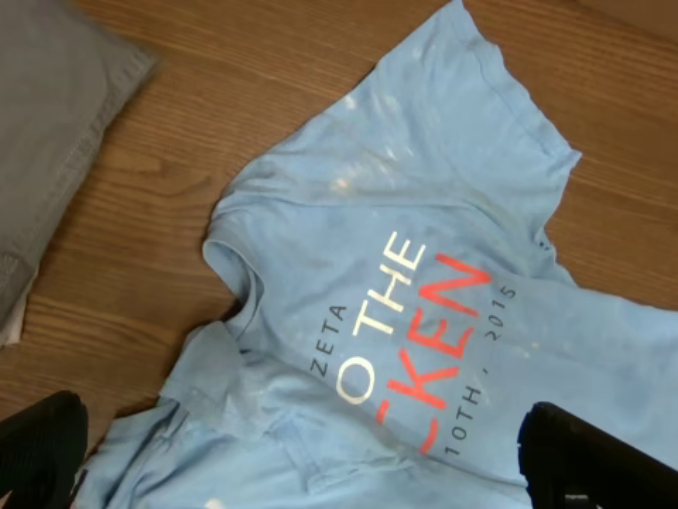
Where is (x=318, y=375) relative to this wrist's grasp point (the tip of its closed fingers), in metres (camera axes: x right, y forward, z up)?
(-0.010, 0.279, -0.064)

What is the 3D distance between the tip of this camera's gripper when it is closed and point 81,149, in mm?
249

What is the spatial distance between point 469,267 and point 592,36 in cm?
25.4

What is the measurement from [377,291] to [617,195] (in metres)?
0.257

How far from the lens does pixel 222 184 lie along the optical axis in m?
0.357

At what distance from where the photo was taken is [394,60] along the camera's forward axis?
391mm

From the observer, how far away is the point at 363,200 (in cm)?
38.2

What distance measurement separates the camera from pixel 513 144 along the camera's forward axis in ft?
1.370

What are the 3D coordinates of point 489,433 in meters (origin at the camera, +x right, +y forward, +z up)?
(0.131, 0.411, -0.157)

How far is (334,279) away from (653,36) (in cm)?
39.2

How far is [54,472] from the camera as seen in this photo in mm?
80

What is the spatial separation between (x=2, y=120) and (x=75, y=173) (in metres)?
0.050

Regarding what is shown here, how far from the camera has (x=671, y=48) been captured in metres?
0.467

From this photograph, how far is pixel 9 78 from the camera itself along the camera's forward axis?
257mm

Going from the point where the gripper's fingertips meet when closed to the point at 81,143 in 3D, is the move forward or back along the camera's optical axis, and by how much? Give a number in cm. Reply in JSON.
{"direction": "forward", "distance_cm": 17.3}

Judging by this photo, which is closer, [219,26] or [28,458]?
[28,458]

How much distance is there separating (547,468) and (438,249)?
12.49 inches

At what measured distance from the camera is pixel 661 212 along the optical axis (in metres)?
0.464

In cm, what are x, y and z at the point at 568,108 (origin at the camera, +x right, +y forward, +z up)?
(21.2, 43.9, 13.6)

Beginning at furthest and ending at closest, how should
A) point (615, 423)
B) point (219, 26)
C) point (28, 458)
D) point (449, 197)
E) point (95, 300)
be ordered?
point (615, 423)
point (449, 197)
point (219, 26)
point (95, 300)
point (28, 458)

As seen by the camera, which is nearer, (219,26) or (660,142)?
(219,26)

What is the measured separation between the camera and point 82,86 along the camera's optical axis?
0.885 ft

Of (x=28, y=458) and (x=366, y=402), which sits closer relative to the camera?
(x=28, y=458)

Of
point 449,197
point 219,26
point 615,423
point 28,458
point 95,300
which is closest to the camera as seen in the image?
point 28,458

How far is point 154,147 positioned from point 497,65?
29.7cm

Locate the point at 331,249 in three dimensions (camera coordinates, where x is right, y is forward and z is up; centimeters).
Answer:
(-0.7, 37.7, 0.4)

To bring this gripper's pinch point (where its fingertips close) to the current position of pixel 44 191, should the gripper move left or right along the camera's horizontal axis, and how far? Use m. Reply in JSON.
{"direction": "left", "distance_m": 0.169}
